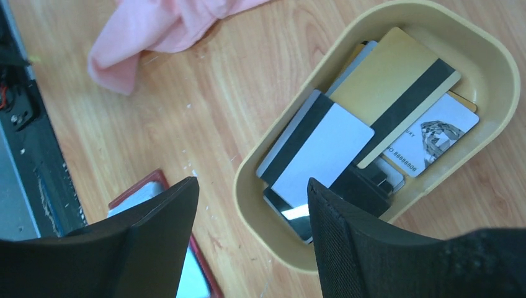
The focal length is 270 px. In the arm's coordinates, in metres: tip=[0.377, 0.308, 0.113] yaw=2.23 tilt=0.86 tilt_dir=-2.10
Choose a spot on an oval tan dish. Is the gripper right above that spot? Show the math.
Oval tan dish: at (496, 56)
Spot straight below the gripper: (288, 164)
Offset right in the image: about 0.122 m
Offset up in the image: about 0.069 m
Image right, in the arm's axes = (cos(yaw), sin(yaw)) = (cos(2.23), sin(2.23)) = (-0.612, 0.790)
Image up, in the arm's axes = (-sin(yaw), cos(yaw)) = (-0.790, -0.612)
Move = offset right * image right + offset up * image up = 0.122 * (-0.612, 0.790) + 0.069 * (-0.790, -0.612) = (-0.129, 0.054) m
Goal = tip + move = (0.377, 0.308) + (-0.129, 0.054) = (0.248, 0.362) m
Length of the move = sqrt((-0.129)^2 + 0.054^2) = 0.140 m
Lined up (within 0.02 m)? 0.140 >= 0.02, so no
